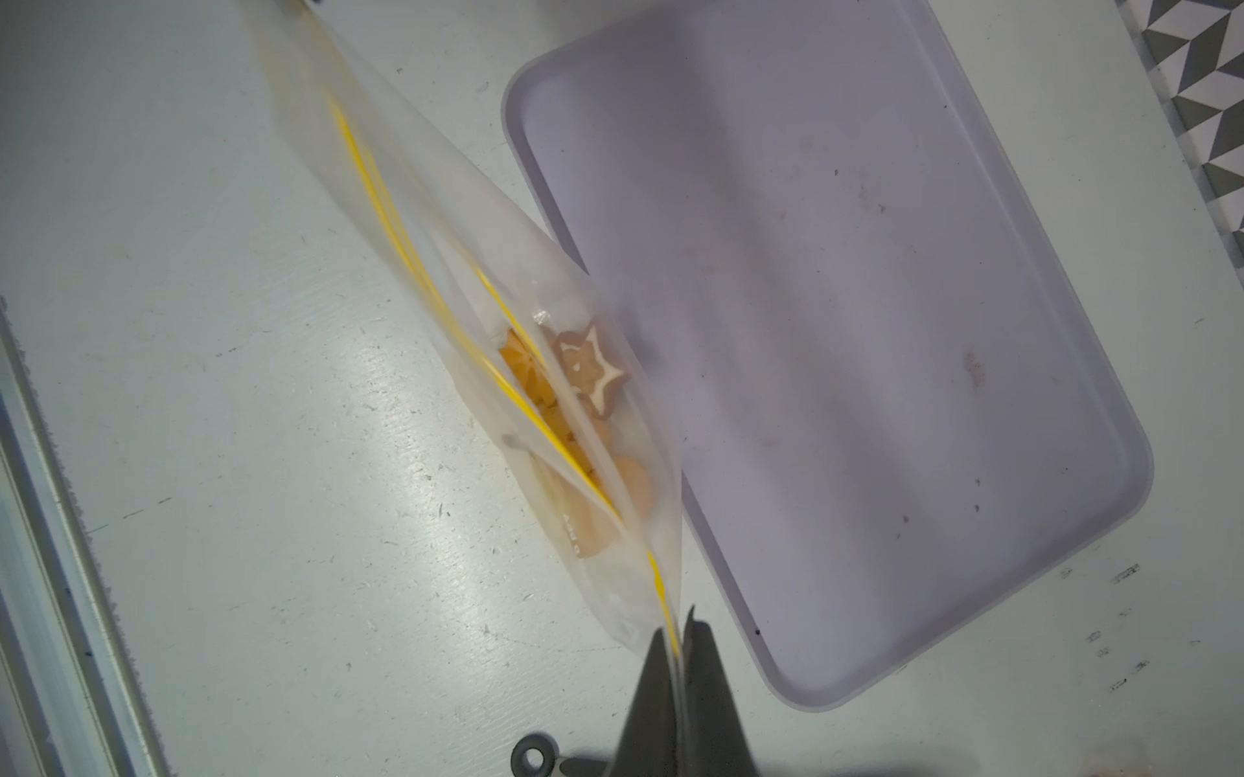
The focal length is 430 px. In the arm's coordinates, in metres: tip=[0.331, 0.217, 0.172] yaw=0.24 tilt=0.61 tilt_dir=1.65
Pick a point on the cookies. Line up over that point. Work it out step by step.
Cookies: at (593, 373)
Spot straight below the gripper: (611, 531)
Offset right in the picture ≈ -0.013 m
Offset up in the picture ≈ 0.086 m
Picture right, in the arm's axes = (cos(yaw), sin(yaw)) = (cos(0.24), sin(0.24)) = (0.971, 0.238)
Picture up, in the arm's axes = (-sin(yaw), cos(yaw)) = (-0.238, 0.971)
Move = offset right · picture right + offset up · picture up = -0.013 · (0.971, 0.238) + 0.086 · (-0.238, 0.971) = (-0.033, 0.080) m
New position = tip + move = (0.331, 0.217) + (-0.033, 0.080) = (0.298, 0.297) m
Distance to move = √((-0.033)² + 0.080²) = 0.087 m
Lined up before the move (within 0.02 m)? 0.087 ≥ 0.02, so no
